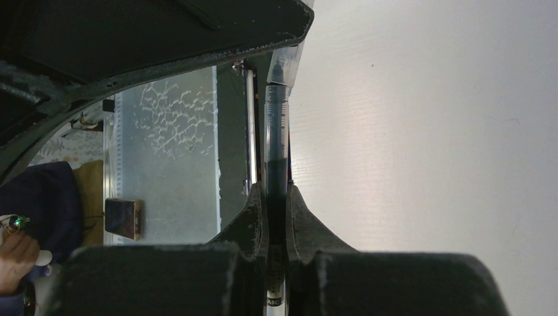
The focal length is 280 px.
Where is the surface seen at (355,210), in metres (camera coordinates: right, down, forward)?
(0.070, 0.050, 0.268)

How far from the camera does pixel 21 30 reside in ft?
0.24

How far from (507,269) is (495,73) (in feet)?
0.46

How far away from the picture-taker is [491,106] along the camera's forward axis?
203 millimetres

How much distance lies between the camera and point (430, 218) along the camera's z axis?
22.7cm

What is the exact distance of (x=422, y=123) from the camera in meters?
0.23

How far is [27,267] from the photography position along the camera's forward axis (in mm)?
742

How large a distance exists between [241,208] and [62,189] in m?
0.81

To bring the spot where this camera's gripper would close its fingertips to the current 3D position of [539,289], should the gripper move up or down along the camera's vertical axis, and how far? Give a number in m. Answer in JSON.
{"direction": "down", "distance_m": 0.069}

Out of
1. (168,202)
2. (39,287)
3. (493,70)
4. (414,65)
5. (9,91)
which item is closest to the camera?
(9,91)

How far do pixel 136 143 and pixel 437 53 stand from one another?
21.43 inches

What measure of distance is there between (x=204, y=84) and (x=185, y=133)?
3.35 inches

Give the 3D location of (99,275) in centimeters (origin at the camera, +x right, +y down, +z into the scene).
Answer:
(-2.1, 1.3, 3.2)

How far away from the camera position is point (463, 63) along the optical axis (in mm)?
216

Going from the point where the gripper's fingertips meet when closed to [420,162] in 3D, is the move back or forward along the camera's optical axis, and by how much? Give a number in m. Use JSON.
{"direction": "forward", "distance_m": 0.083}

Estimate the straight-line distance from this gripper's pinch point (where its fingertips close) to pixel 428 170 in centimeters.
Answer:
14.5

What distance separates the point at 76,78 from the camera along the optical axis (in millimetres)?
75

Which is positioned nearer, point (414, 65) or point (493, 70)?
point (493, 70)

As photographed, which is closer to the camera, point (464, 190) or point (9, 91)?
point (9, 91)

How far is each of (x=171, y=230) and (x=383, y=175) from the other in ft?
1.21

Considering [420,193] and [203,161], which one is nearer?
[420,193]

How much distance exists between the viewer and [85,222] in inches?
34.93

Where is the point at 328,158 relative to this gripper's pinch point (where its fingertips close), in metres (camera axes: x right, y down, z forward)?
(0.049, -0.017, 0.140)

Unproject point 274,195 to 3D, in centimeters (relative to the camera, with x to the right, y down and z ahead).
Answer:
(-0.3, 1.5, 11.4)

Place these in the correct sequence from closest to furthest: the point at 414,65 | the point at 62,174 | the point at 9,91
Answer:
the point at 9,91 → the point at 414,65 → the point at 62,174

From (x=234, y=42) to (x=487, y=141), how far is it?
201 mm

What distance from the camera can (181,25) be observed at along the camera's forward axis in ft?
0.29
